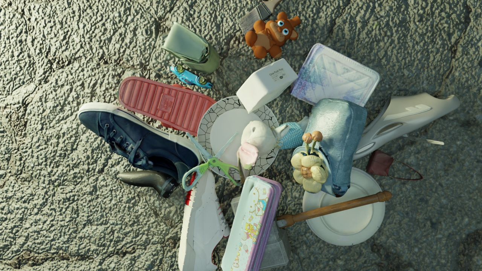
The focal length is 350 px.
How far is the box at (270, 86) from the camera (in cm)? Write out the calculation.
Edge pixels: (240, 101), (291, 67)
True span parallel to the image plane: about 13.1 cm
Span in pixels = sqrt((291 - 240)^2 + (101 - 67)^2) = 61 px
Depth = focal length * true span / span in pixels = 350 * 13.1 / 61 = 75.2 cm
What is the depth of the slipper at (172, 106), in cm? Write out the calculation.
Edge pixels: (119, 87), (203, 115)
True span parallel to the image plane: about 20.3 cm
Span in pixels = sqrt((203 - 119)^2 + (115 - 87)^2) = 89 px
Depth = focal length * true span / span in pixels = 350 * 20.3 / 89 = 79.8 cm
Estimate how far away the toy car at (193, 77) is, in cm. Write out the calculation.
Edge pixels: (169, 67), (211, 87)
True span parallel to the image plane: about 10.6 cm
Span in pixels = sqrt((211 - 169)^2 + (87 - 67)^2) = 47 px
Depth = focal length * true span / span in pixels = 350 * 10.6 / 47 = 78.9 cm
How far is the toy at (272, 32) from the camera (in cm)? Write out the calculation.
Edge pixels: (245, 35), (298, 35)
True span parallel to the image plane: about 11.8 cm
Span in pixels = 298 - 245 = 53 px
Depth = focal length * true span / span in pixels = 350 * 11.8 / 53 = 77.9 cm
